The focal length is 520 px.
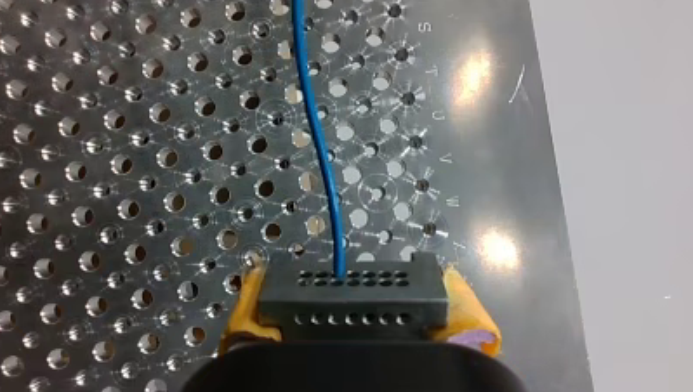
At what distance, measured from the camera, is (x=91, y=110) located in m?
0.233

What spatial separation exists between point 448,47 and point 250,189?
0.361 feet

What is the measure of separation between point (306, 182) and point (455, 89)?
8.0 centimetres

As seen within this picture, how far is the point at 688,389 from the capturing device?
23.5 centimetres

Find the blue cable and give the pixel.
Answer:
(322,167)

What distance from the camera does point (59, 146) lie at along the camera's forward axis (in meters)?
0.232

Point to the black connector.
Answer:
(353, 297)

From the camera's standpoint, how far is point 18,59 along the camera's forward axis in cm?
23.3

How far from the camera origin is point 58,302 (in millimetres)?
228

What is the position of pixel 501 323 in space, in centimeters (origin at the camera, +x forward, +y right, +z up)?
(23.3, 6.9, -5.7)

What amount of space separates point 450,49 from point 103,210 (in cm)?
17.1

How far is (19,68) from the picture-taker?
0.233 m

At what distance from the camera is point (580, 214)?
23.8 cm

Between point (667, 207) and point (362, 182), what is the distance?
0.140 meters

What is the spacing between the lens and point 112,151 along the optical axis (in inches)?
9.14

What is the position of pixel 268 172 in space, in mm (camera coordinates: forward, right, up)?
(234, -35, 10)
